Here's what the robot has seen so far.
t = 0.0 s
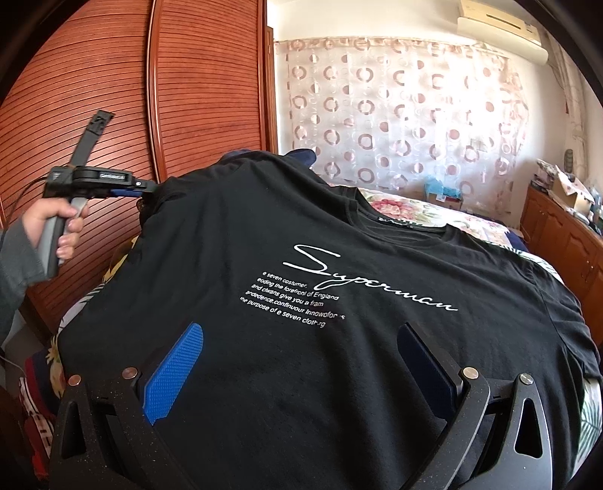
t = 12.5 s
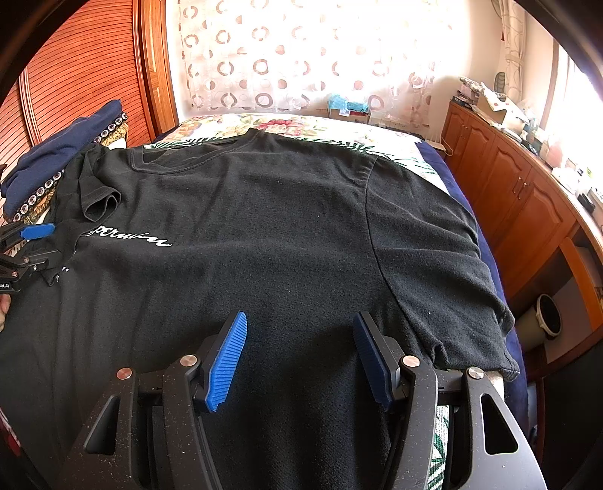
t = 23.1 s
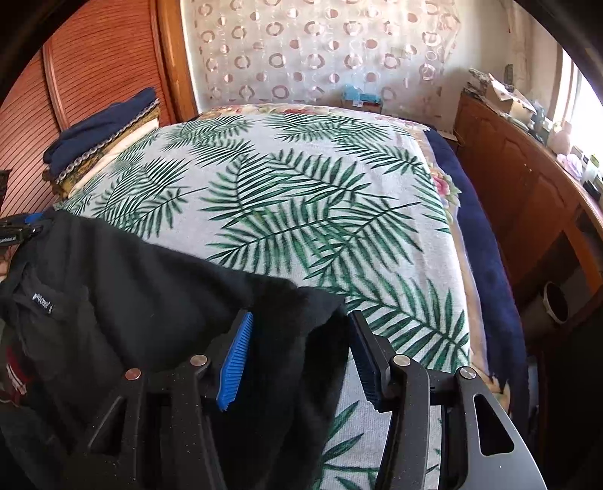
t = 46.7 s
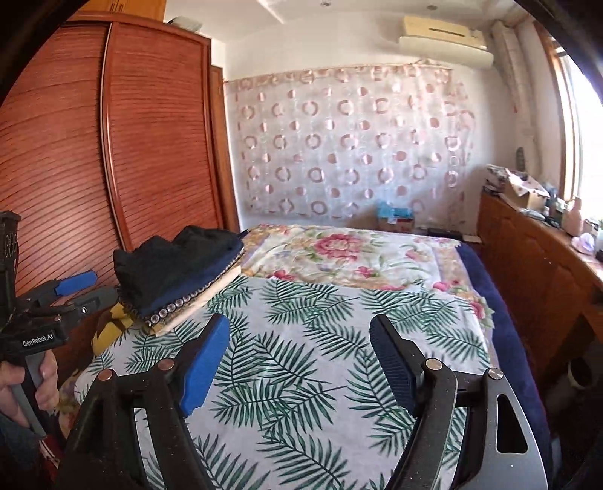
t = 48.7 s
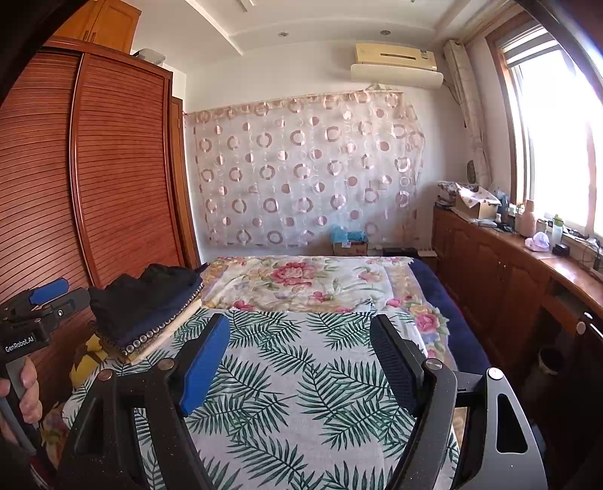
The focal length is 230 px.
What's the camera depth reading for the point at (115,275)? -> 835 millimetres.
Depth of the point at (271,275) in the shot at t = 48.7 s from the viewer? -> 1392 millimetres.
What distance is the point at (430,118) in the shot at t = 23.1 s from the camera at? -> 1438 millimetres.
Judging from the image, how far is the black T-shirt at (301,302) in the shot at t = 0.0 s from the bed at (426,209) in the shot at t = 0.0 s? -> 1174 millimetres.
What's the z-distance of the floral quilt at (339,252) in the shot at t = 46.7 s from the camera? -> 1246 millimetres.
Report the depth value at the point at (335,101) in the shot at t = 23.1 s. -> 1630 millimetres.
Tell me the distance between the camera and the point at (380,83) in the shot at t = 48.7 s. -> 1626 millimetres.
